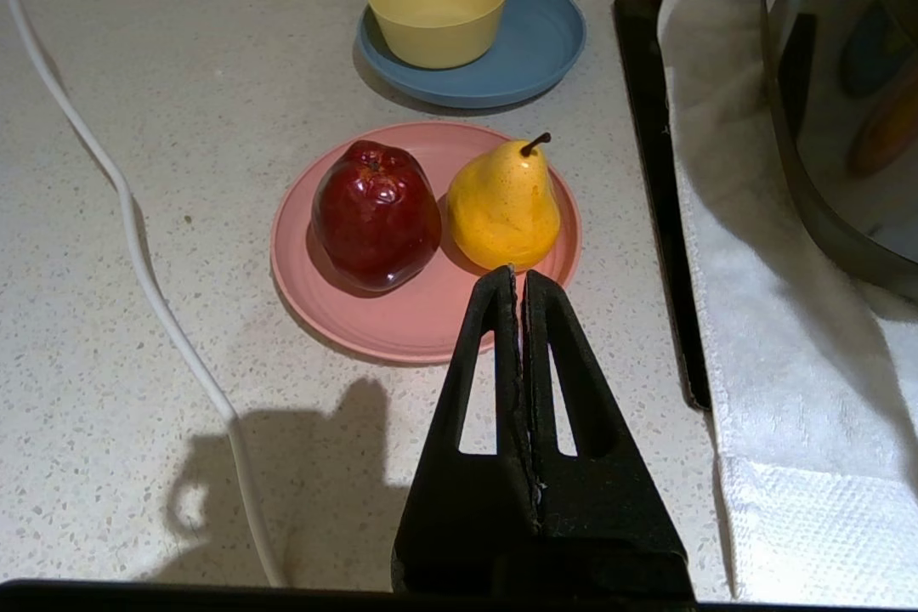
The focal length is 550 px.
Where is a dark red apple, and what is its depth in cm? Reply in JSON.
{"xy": [375, 205], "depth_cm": 27.8}
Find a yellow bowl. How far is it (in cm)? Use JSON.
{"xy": [439, 32], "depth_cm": 43.2}
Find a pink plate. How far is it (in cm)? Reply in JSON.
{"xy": [398, 325], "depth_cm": 32.3}
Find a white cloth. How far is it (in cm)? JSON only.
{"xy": [854, 372], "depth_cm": 31.4}
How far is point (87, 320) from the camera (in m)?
0.324
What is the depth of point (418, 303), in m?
0.330
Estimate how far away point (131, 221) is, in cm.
36.2
